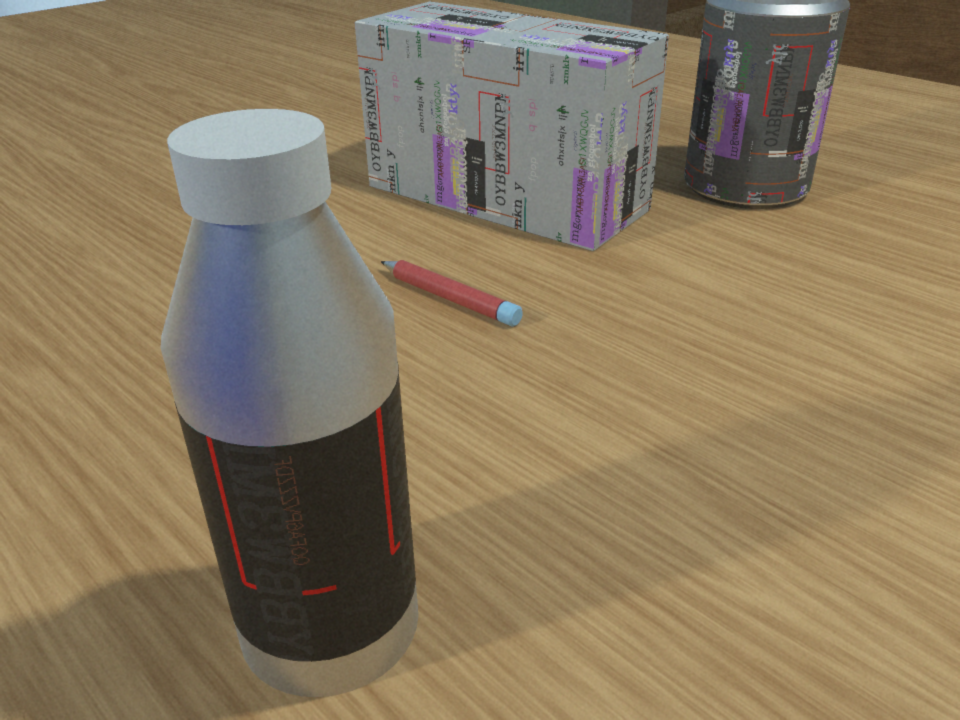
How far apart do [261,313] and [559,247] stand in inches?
11.71

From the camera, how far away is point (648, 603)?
248mm

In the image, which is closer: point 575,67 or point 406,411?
point 406,411

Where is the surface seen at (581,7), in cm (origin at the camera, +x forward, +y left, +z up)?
(228.2, -27.6, 95.7)

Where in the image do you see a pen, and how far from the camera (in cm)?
(456, 292), 39.1 cm

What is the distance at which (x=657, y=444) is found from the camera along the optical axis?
0.309m

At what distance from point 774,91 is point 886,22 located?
309.4 centimetres

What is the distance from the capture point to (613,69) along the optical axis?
395 millimetres

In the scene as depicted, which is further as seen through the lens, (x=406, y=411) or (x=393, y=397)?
(x=406, y=411)

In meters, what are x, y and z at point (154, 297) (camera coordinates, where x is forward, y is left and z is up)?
(0.407, 0.158, 0.030)

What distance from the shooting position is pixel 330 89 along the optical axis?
0.699 meters

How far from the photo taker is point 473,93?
1.444 ft

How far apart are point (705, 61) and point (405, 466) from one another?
34.6 cm

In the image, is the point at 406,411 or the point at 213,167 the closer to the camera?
the point at 213,167

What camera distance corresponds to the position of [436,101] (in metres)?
0.457

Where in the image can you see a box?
[513,117]

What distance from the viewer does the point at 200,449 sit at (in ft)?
0.603

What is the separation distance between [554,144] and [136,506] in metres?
0.261

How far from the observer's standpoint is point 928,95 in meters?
0.661
